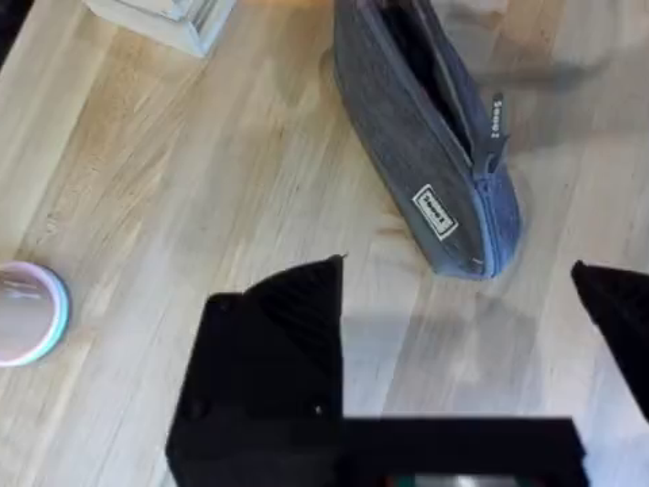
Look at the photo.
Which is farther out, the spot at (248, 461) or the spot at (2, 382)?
The spot at (2, 382), I'd say.
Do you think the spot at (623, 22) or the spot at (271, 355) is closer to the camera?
It's the spot at (271, 355).
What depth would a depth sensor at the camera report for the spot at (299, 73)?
Looks like 42.1 centimeters.
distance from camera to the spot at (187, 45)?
Depth: 42.1 centimeters.
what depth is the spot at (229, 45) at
Close to 43.3 centimeters.
